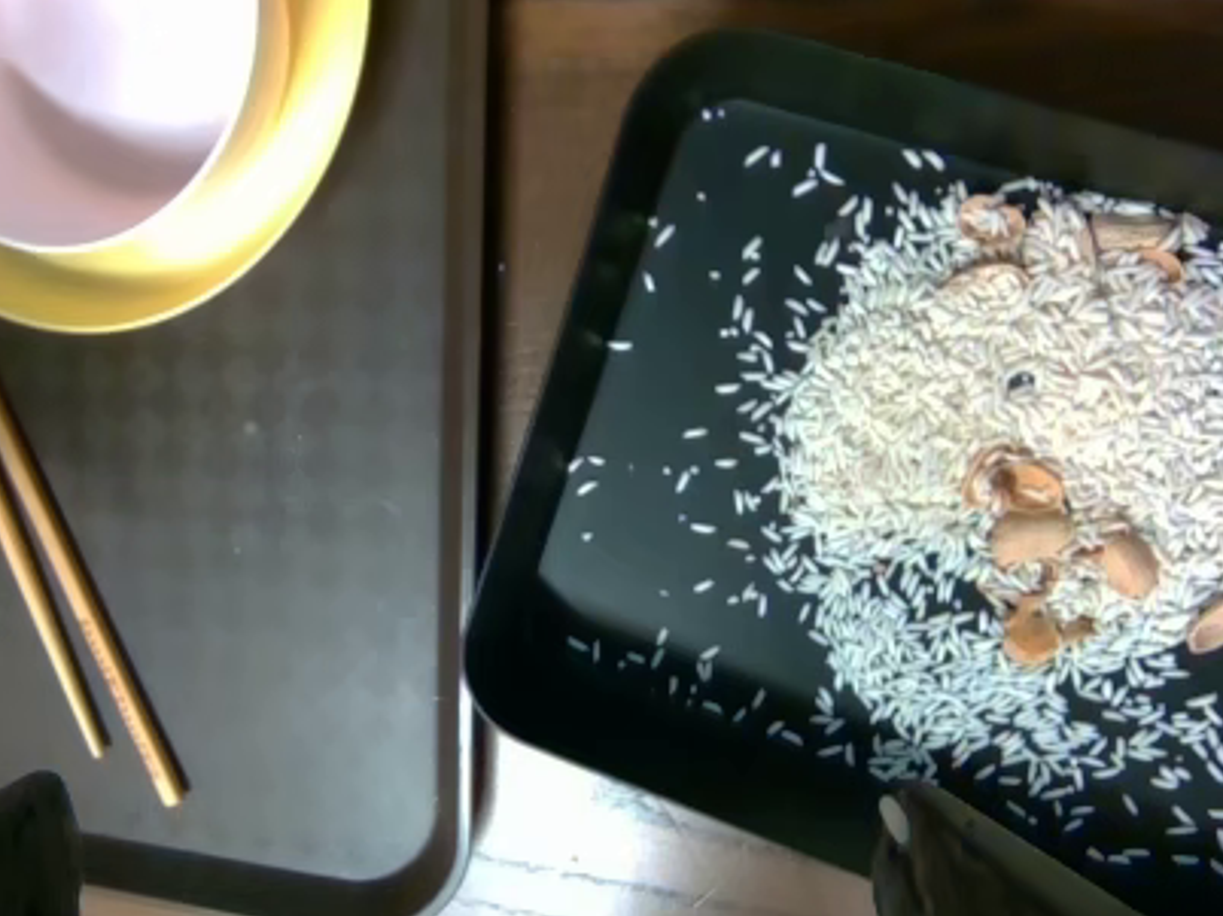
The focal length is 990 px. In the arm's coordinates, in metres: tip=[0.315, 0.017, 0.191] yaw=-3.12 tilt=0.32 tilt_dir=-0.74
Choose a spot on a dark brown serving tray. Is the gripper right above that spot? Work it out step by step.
Dark brown serving tray: pixel (247, 430)
Going straight down, the gripper lands at: (631, 485)
Gap right in the image ≈ -0.120 m
Gap up in the image ≈ 0.011 m
Image right, in the arm's axes = (cos(yaw), sin(yaw)) = (cos(-3.12), sin(-3.12)) = (-1.000, -0.022)
Image up, in the arm's axes = (-sin(yaw), cos(yaw)) = (0.022, -1.000)
Move = gap right × image right + gap up × image up = -0.120 × (-1.000, -0.022) + 0.011 × (0.022, -1.000) = (0.120, -0.008) m
Target = tip + move = (0.315, 0.017) + (0.120, -0.008) = (0.435, 0.009) m
Distance to move = √(0.120² + (-0.008)²) = 0.120 m
Lined up (within 0.02 m)? 0.120 ≥ 0.02, so no
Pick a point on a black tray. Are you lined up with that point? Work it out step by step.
Black tray: pixel (749, 86)
Going straight down, the gripper lands at: (631, 485)
Gap right in the image ≈ 0.026 m
Gap up in the image ≈ 0.105 m
Image right, in the arm's axes = (cos(yaw), sin(yaw)) = (cos(-3.12), sin(-3.12)) = (-1.000, -0.022)
Image up, in the arm's axes = (-sin(yaw), cos(yaw)) = (0.022, -1.000)
Move = gap right × image right + gap up × image up = 0.026 × (-1.000, -0.022) + 0.105 × (0.022, -1.000) = (-0.024, -0.106) m
Target = tip + move = (0.315, 0.017) + (-0.024, -0.106) = (0.291, -0.089) m
Distance to move = √((-0.024)² + (-0.106)²) = 0.109 m
Lined up (within 0.02 m)? 0.109 ≥ 0.02, so no
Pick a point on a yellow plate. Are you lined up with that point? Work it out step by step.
Yellow plate: pixel (126, 284)
Going straight down, the gripper lands at: (631, 485)
Gap right in the image ≈ -0.155 m
Gap up in the image ≈ 0.055 m
Image right, in the arm's axes = (cos(yaw), sin(yaw)) = (cos(-3.12), sin(-3.12)) = (-1.000, -0.022)
Image up, in the arm's axes = (-sin(yaw), cos(yaw)) = (0.022, -1.000)
Move = gap right × image right + gap up × image up = -0.155 × (-1.000, -0.022) + 0.055 × (0.022, -1.000) = (0.156, -0.052) m
Target = tip + move = (0.315, 0.017) + (0.156, -0.052) = (0.471, -0.035) m
Distance to move = √(0.156² + (-0.052)²) = 0.164 m
Lined up (within 0.02 m)? 0.164 ≥ 0.02, so no
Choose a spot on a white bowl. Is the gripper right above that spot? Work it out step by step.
White bowl: pixel (65, 77)
Going straight down, the gripper lands at: (631, 485)
Gap right in the image ≈ -0.172 m
Gap up in the image ≈ 0.117 m
Image right, in the arm's axes = (cos(yaw), sin(yaw)) = (cos(-3.12), sin(-3.12)) = (-1.000, -0.022)
Image up, in the arm's axes = (-sin(yaw), cos(yaw)) = (0.022, -1.000)
Move = gap right × image right + gap up × image up = -0.172 × (-1.000, -0.022) + 0.117 × (0.022, -1.000) = (0.175, -0.113) m
Target = tip + move = (0.315, 0.017) + (0.175, -0.113) = (0.490, -0.096) m
Distance to move = √(0.175² + (-0.113)²) = 0.208 m
Lined up (within 0.02 m)? 0.208 ≥ 0.02, so no
